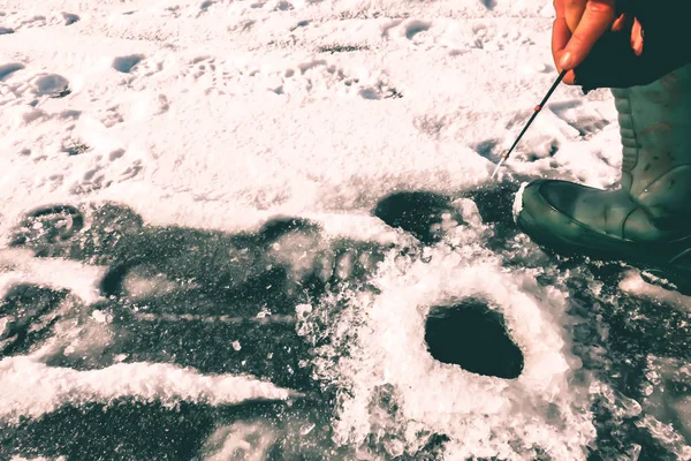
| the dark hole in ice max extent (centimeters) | 14.8 |
